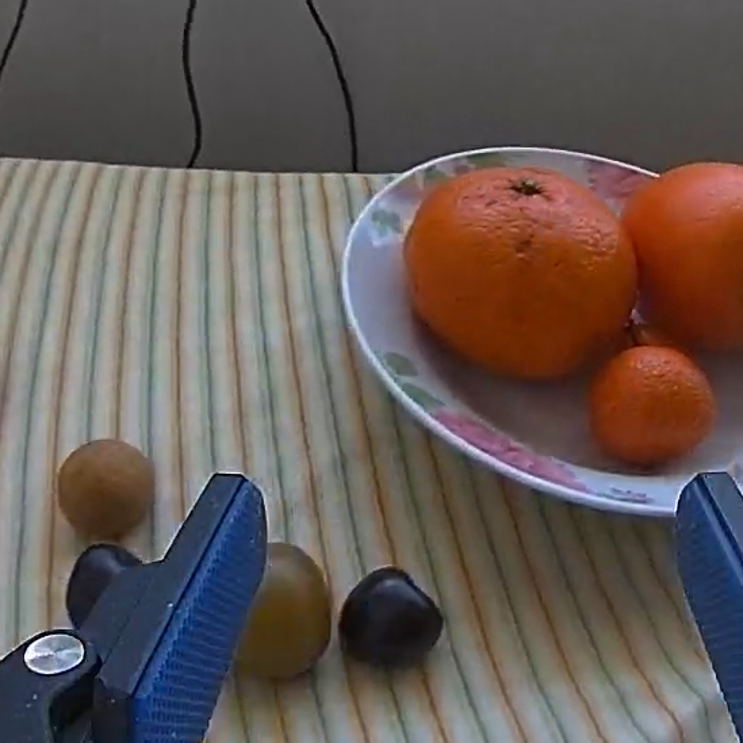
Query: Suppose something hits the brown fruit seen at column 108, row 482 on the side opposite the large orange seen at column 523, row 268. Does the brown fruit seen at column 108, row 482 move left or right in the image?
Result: Right
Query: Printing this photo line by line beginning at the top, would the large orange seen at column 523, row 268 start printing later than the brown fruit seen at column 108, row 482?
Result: No
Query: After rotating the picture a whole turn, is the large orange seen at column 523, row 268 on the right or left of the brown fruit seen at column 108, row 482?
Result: Right
